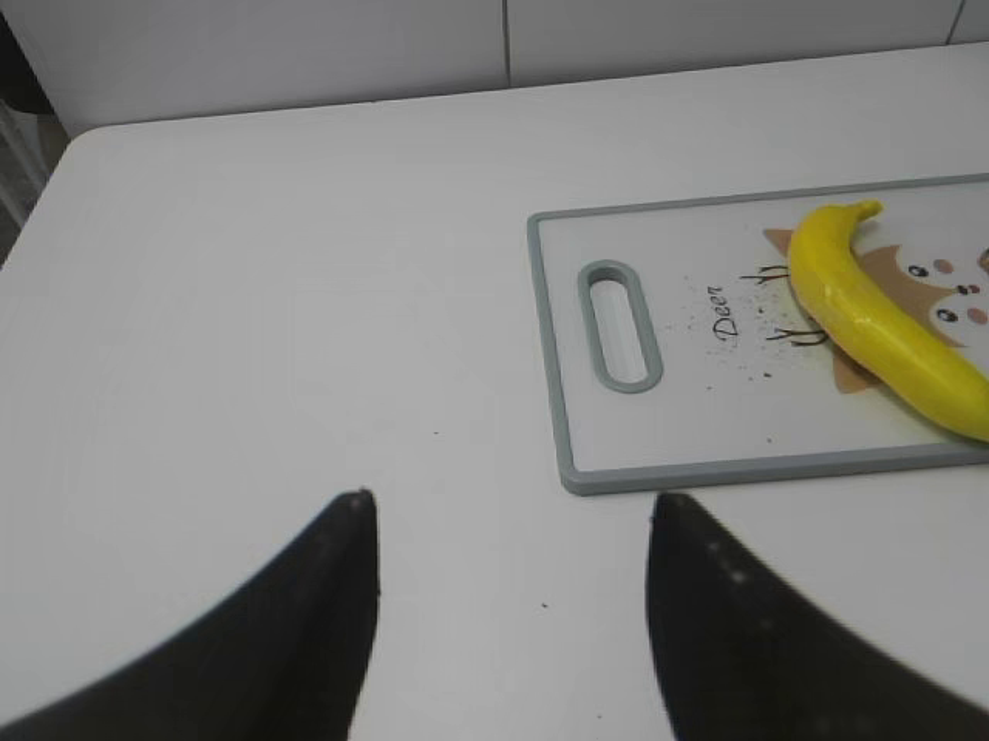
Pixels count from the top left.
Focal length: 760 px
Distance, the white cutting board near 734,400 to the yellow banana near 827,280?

approx. 0.089 m

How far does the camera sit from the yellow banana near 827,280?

approx. 0.437 m

